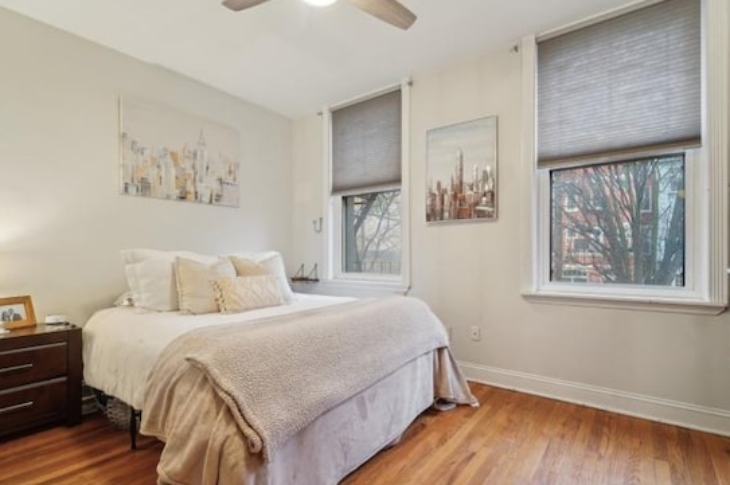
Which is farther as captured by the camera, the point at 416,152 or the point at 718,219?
the point at 416,152

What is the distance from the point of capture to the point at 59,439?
2058 mm

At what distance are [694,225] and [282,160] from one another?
3.56m

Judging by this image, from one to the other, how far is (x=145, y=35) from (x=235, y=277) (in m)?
1.79

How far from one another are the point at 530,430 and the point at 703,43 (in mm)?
2423

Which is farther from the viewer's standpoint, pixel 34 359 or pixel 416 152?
pixel 416 152

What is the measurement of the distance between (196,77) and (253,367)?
2.87 metres

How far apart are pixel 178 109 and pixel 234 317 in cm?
201

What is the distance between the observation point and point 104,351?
209 cm

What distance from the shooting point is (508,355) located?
8.78 feet

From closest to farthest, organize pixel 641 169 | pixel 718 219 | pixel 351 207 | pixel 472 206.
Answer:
1. pixel 718 219
2. pixel 641 169
3. pixel 472 206
4. pixel 351 207

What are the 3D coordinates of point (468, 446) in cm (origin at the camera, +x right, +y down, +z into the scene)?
(56, 109, 188)

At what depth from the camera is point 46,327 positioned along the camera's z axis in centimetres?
229

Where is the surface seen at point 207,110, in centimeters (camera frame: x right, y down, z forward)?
(-139, -117, 337)

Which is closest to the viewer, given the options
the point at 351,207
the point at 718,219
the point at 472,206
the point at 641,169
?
the point at 718,219

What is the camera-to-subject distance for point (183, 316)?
7.26 ft

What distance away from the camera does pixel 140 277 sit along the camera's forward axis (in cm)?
246

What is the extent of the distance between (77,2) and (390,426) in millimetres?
3074

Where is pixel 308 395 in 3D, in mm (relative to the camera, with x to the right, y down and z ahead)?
(-217, 601, 1409)

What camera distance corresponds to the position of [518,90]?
269 centimetres

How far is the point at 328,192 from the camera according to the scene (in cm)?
387

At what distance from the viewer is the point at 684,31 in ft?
6.89
